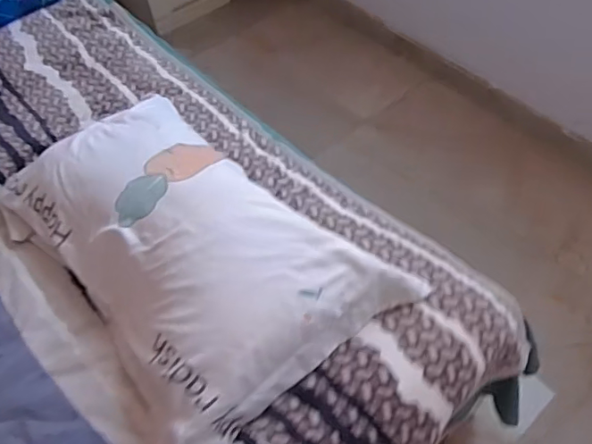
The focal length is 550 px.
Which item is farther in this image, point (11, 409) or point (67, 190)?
point (67, 190)

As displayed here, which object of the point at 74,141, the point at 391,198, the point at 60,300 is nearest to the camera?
the point at 60,300

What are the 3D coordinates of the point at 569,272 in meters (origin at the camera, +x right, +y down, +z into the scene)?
(0.808, 0.151, 1.576)

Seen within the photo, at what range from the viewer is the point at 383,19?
2.320 meters

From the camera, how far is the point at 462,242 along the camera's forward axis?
65.18 inches

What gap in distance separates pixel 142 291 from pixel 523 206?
130.6 cm

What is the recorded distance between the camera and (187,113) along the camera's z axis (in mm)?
1227

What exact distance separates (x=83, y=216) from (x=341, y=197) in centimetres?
46.9

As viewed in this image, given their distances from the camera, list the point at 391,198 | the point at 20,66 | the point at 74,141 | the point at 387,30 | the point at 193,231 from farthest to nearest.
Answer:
the point at 387,30 > the point at 391,198 > the point at 20,66 > the point at 74,141 > the point at 193,231

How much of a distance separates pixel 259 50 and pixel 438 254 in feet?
5.607

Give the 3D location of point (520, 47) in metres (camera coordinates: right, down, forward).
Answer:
(0.844, -0.651, 2.046)

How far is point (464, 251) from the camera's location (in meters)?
1.641

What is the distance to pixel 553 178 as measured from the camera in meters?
1.734

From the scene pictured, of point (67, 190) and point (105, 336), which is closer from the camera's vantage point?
point (105, 336)

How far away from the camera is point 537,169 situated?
1758 mm

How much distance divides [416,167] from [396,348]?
1054 millimetres

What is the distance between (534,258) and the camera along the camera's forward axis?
1621 mm

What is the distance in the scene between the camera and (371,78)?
2.277 m

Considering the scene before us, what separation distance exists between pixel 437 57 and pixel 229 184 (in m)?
1.429

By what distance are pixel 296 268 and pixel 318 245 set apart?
0.056 metres

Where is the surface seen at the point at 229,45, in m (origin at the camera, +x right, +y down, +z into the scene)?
(-0.282, -0.762, 2.408)

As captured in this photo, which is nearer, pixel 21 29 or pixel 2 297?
pixel 2 297

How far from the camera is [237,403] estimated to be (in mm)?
766
